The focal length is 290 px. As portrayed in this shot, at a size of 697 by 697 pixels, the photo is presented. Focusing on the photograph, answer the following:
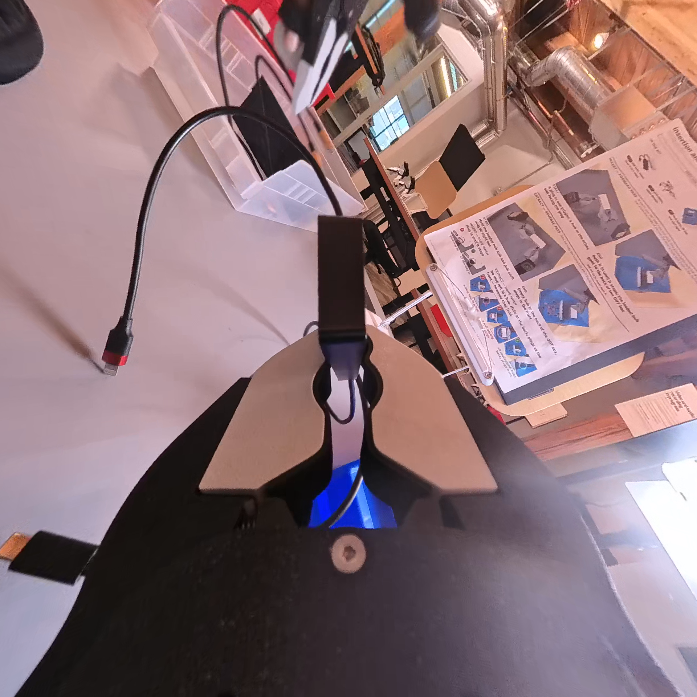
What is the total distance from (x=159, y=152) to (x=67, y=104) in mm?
66

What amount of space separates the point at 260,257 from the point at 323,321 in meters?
0.314

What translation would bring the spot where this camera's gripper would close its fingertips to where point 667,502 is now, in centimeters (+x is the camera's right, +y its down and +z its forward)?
(52.6, 26.3, 33.8)

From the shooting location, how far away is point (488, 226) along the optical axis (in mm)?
482

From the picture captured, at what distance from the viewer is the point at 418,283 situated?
14.328 feet

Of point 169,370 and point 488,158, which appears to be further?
point 488,158

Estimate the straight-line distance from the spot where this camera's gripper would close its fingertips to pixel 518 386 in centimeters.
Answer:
39.7

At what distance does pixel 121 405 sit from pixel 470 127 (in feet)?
20.477

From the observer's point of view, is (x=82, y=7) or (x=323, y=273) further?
(x=82, y=7)

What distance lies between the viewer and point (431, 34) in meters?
0.282

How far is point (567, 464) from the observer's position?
87.33 inches

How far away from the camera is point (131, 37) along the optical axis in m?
0.328

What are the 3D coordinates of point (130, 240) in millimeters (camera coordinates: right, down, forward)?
(-156, -77, 210)

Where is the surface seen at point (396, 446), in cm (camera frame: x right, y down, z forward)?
(1.2, 2.4, 7.3)

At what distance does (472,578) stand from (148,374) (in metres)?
0.195

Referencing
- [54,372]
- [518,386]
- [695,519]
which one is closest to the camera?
[54,372]

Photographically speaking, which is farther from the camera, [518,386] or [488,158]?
[488,158]

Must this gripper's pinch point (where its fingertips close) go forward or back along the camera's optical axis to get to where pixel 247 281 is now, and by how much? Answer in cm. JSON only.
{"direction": "forward", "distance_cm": 16.1}

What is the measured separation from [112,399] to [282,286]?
23.7cm

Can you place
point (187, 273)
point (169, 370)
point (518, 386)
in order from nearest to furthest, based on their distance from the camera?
point (169, 370) < point (187, 273) < point (518, 386)

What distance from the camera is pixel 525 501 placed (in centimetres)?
6.1

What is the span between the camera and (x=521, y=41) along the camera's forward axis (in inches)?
137.52

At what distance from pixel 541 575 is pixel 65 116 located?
13.77 inches

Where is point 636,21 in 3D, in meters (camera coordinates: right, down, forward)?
(2.383, -2.705, 2.419)

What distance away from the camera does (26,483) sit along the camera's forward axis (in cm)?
11.8

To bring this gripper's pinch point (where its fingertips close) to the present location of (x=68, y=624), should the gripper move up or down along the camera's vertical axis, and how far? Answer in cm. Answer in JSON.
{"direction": "down", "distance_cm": 5.1}

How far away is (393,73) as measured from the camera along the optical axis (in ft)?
16.068
